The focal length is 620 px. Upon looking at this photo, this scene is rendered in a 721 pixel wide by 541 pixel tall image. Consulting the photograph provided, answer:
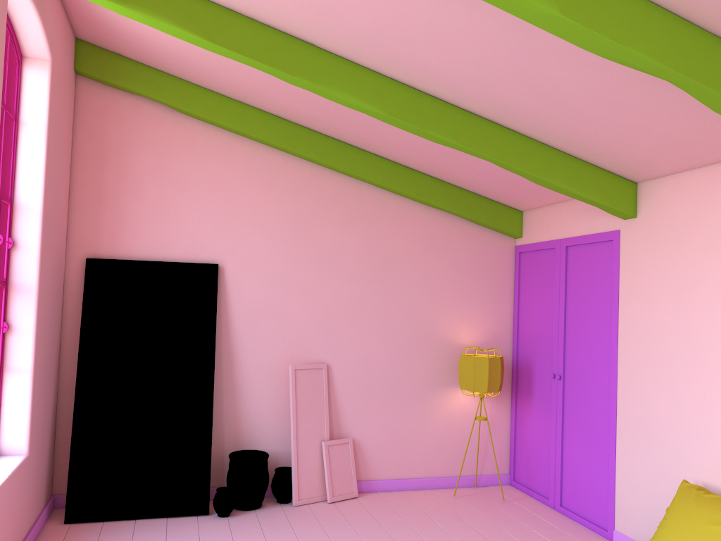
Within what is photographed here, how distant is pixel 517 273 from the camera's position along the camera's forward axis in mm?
6738

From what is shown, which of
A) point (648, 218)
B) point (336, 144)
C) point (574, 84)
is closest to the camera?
point (574, 84)

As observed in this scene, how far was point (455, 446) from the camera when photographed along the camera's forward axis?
655 centimetres

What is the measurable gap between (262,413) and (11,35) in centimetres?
372

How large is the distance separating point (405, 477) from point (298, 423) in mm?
1339

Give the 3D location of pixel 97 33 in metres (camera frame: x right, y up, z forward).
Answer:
(-2.22, 2.06, 5.26)

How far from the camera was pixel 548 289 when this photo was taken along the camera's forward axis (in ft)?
20.4

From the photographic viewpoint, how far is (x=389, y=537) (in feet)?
16.6

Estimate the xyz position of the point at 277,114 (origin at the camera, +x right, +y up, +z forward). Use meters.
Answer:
(-0.79, 1.55, 5.94)

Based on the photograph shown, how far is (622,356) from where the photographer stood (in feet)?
16.8

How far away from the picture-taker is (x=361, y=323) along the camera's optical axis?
6299mm

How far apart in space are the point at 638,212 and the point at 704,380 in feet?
4.68

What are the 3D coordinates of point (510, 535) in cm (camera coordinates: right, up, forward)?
(125, -215, 522)

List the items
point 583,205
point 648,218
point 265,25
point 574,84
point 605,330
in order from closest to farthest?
point 574,84 → point 265,25 → point 648,218 → point 605,330 → point 583,205

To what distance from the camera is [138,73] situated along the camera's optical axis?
5.64 metres

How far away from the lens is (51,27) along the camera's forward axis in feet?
14.8

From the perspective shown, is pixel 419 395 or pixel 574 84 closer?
pixel 574 84

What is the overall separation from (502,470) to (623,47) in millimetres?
4958

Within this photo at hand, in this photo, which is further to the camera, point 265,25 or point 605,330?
point 605,330

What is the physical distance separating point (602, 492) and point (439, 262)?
2652 millimetres

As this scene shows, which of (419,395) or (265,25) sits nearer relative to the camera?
(265,25)

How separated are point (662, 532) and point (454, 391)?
285 cm

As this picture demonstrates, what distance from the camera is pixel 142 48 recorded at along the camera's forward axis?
209 inches
